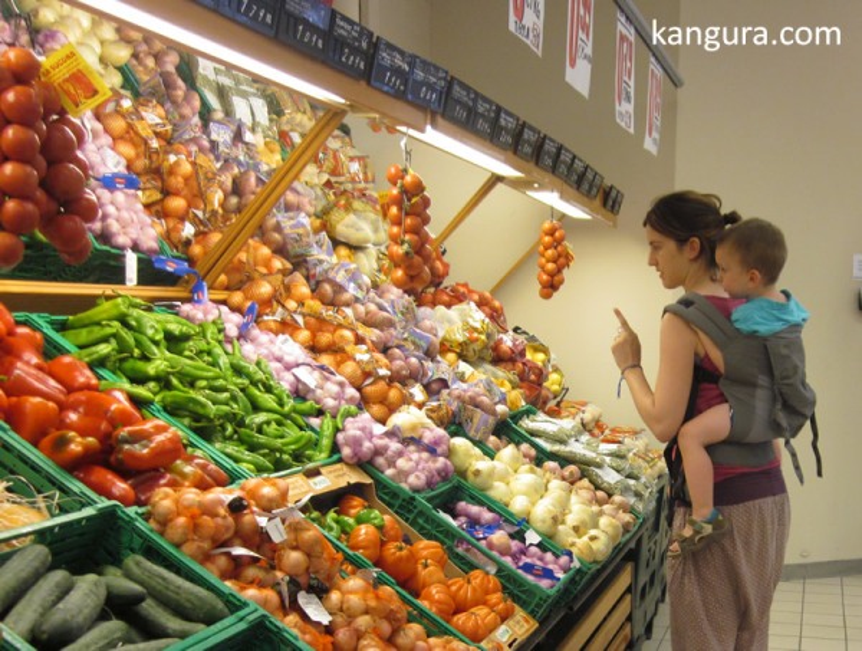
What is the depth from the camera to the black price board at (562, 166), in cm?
524.2
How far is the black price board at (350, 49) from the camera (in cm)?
274.4
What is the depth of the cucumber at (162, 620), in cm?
189.0
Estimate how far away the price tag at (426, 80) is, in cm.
327.1
